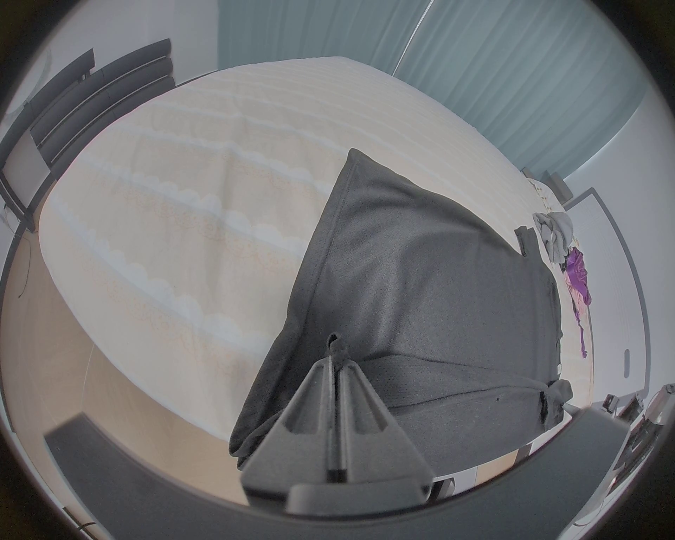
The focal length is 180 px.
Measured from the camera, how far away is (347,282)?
0.451ft

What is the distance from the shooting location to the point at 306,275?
0.433 feet

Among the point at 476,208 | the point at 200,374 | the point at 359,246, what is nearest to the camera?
the point at 200,374

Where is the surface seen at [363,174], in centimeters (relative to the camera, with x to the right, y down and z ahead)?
(2.9, -10.3, 18.2)

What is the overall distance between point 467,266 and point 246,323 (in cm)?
23.0

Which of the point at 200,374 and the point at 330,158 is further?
the point at 330,158

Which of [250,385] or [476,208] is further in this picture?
[476,208]

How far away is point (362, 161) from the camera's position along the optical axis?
186 millimetres

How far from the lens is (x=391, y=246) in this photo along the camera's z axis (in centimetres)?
16.2

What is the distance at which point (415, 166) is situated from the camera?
0.810 feet

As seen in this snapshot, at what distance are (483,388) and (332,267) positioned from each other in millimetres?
195

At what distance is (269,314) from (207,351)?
4.9 centimetres

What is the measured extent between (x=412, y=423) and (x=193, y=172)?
0.292 m

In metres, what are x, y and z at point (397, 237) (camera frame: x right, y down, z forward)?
(0.058, -0.031, 0.168)

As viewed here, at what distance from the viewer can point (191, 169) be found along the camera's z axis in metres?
0.137

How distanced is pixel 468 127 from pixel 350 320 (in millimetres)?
1166

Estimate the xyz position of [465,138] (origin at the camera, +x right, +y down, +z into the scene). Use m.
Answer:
(0.471, -0.480, 0.486)

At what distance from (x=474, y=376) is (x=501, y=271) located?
0.167 m

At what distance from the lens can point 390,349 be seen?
0.416ft

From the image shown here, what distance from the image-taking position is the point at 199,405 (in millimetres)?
85

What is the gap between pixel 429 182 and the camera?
0.240 metres

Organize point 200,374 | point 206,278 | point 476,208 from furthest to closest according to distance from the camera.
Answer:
point 476,208, point 206,278, point 200,374

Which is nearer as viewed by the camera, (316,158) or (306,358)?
(306,358)
